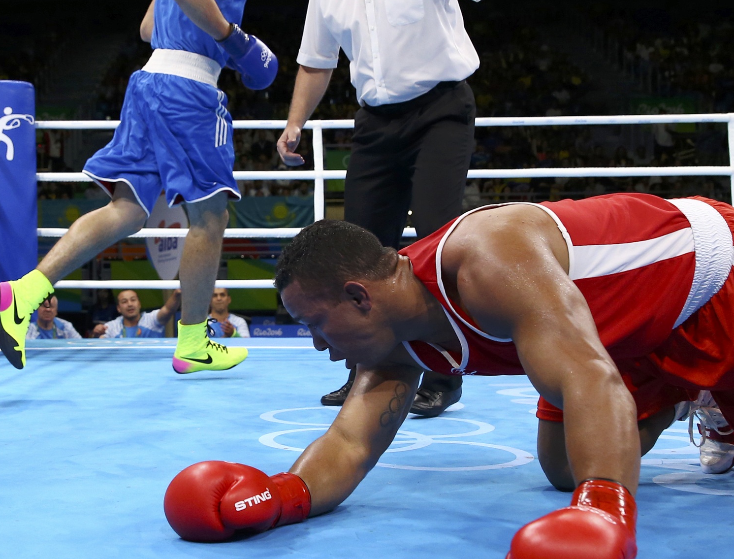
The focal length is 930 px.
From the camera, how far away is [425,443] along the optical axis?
6.09 feet

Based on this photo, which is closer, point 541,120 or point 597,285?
point 597,285

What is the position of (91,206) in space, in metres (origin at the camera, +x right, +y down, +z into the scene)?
(-2.05, -0.55, 7.12)

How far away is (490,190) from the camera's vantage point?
9144mm

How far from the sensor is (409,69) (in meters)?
2.34

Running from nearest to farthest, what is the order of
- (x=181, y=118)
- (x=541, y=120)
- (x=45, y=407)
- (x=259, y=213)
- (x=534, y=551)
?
1. (x=534, y=551)
2. (x=45, y=407)
3. (x=181, y=118)
4. (x=541, y=120)
5. (x=259, y=213)

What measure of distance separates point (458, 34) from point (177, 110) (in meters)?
0.89

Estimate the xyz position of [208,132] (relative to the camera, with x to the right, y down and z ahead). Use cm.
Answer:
(-47, -44, 282)

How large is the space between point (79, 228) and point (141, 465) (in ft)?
4.00

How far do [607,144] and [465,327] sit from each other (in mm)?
9568

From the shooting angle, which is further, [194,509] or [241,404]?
[241,404]

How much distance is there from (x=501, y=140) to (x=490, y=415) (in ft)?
28.5

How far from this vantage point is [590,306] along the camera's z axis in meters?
1.27

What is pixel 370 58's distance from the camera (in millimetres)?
2389

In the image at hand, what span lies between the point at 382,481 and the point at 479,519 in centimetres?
27

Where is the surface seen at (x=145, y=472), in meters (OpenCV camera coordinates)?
(-0.36, 0.32, 1.59)

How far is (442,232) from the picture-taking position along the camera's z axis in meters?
1.28

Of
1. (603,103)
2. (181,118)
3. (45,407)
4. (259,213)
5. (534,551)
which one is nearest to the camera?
(534,551)

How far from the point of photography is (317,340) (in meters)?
1.30

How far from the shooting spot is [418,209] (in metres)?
2.30

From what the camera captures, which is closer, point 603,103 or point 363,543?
point 363,543

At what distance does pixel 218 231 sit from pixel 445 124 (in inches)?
33.7

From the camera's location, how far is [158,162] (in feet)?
9.19
